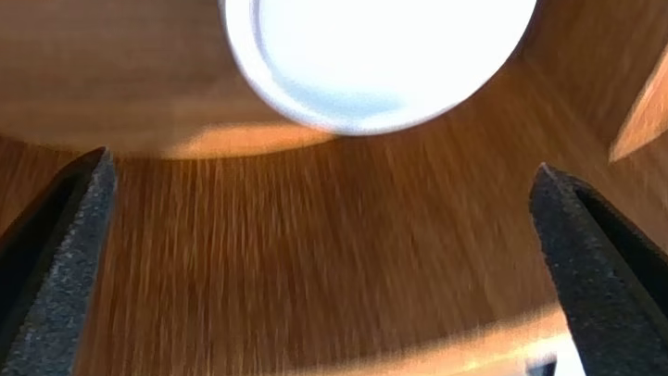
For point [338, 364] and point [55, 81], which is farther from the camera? Farther: point [55, 81]
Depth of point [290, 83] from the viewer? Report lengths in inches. Depth: 6.1 in.
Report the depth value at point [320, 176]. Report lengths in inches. The depth is 8.9 in.
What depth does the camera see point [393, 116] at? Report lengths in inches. Approximately 6.6 in.
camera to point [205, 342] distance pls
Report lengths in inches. Approximately 7.0 in.
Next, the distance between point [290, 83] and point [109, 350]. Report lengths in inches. Best guess: 3.6 in.
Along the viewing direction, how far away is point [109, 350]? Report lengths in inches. 6.7 in from the camera.
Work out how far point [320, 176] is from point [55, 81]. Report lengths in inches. It's about 4.0 in.
